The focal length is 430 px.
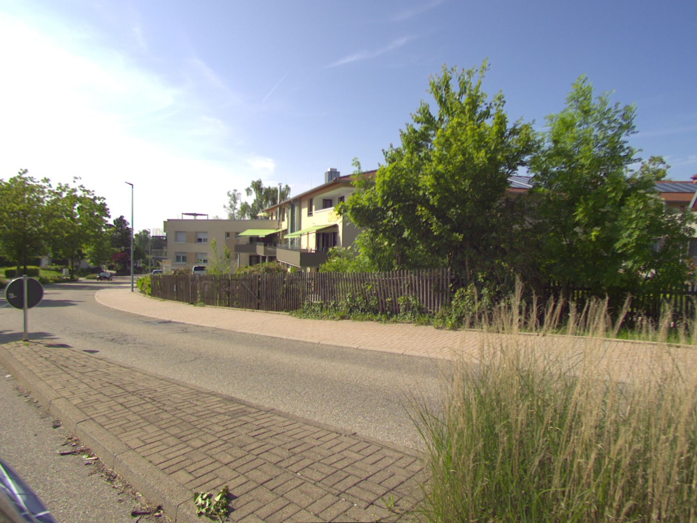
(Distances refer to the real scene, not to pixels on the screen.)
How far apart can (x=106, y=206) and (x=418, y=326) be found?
214ft

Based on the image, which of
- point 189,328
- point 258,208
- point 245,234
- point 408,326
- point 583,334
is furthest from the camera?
point 258,208

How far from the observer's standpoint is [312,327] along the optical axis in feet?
34.6

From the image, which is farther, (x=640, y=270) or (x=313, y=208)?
(x=313, y=208)

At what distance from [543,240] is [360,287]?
450cm

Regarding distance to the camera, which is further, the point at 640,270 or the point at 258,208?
the point at 258,208

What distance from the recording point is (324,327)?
404 inches

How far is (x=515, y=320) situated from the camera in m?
9.19

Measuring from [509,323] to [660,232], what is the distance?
121 inches

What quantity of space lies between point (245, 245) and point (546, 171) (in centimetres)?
5017

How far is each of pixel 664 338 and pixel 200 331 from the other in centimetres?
961

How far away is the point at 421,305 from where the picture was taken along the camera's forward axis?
33.0 ft

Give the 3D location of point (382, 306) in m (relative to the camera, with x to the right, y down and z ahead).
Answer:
(0.85, 1.10, 10.85)

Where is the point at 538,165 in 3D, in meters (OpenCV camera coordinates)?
(3.77, -1.84, 8.61)

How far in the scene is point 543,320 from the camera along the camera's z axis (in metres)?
9.85

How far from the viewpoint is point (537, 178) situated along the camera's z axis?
29.1 feet

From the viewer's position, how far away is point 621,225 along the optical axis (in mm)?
7904

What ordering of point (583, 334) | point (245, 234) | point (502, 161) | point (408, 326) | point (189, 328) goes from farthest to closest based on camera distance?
point (245, 234)
point (189, 328)
point (408, 326)
point (502, 161)
point (583, 334)

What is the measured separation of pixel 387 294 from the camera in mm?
10687

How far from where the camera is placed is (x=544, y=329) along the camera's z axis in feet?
27.4

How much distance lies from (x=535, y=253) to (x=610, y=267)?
4.52 ft

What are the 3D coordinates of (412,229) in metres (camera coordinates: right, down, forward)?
(1.42, -0.70, 9.66)

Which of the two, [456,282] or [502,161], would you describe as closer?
[502,161]
